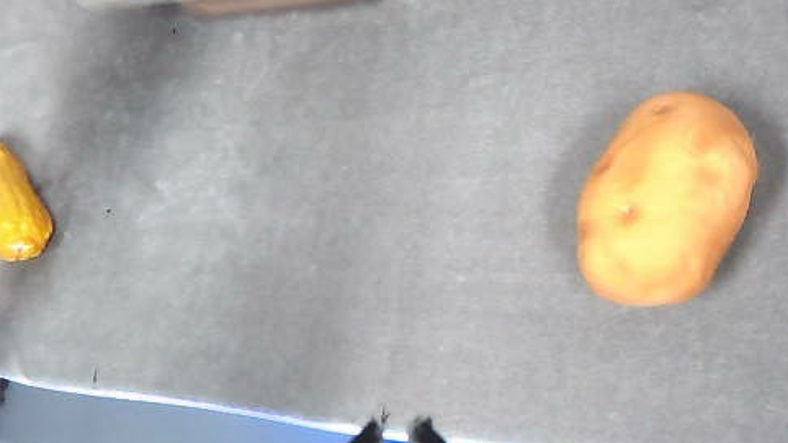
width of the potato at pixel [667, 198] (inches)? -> 2.4
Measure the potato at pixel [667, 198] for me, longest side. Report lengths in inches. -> 3.6
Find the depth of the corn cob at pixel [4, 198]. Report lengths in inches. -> 20.6
